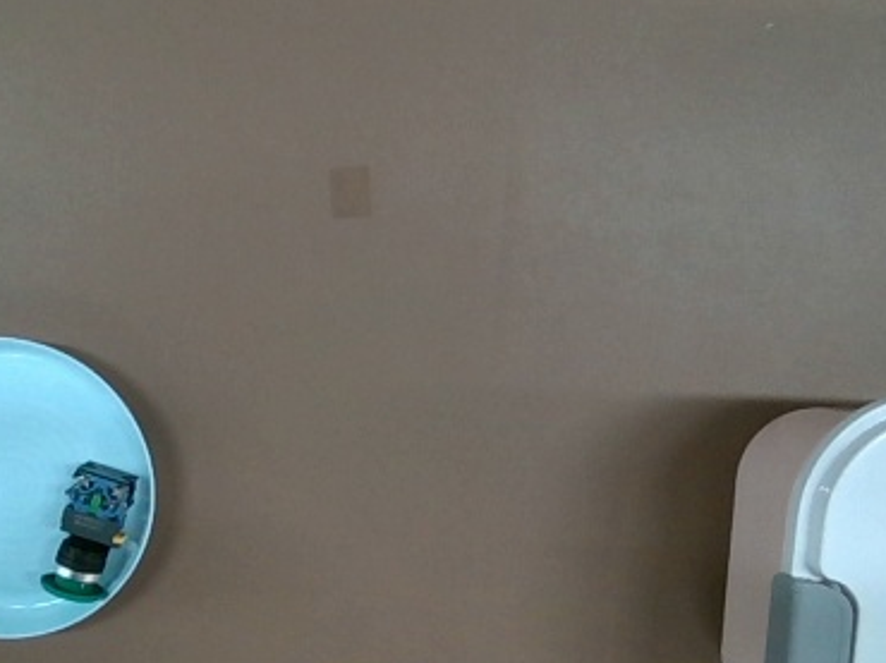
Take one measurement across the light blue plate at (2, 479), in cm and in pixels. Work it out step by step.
Physical size ≈ 18.4 cm
Edges: (2, 338), (2, 637)
Apparent size = 637 − 338 = 299 px
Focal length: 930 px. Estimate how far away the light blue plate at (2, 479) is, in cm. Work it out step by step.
Depth = focal length × physical size ÷ apparent size = 930 × 18.4 ÷ 299 = 57.2 cm
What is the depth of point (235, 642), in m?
0.587
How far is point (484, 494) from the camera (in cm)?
57.7
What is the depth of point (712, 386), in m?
0.569
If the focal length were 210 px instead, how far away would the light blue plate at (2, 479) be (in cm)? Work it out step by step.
Depth = focal length × physical size ÷ apparent size = 210 × 18.4 ÷ 299 = 12.9 cm
